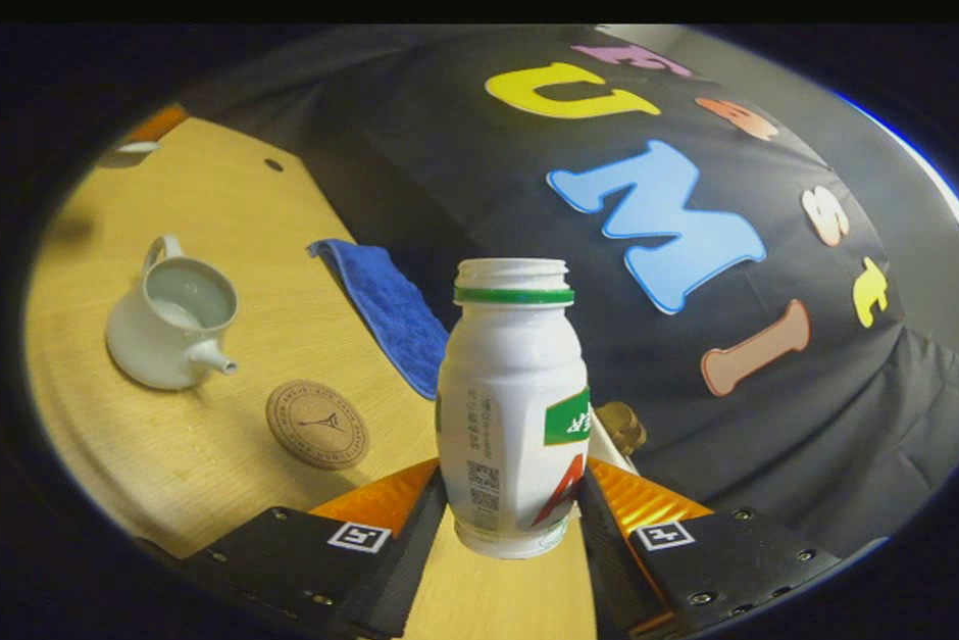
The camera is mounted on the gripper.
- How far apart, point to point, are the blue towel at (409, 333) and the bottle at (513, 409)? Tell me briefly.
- Best guess: 0.284 m.
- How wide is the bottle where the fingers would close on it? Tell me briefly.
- It measures about 0.052 m.
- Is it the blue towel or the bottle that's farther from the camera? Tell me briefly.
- The blue towel, it's more distant.
